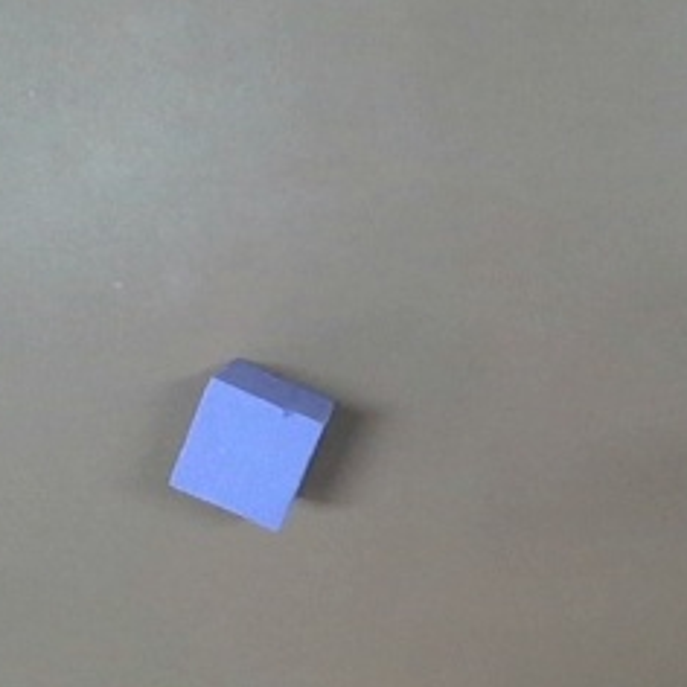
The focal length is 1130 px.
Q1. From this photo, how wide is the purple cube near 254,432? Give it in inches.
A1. around 2.3 inches

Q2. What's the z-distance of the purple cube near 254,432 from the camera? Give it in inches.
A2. around 21.5 inches

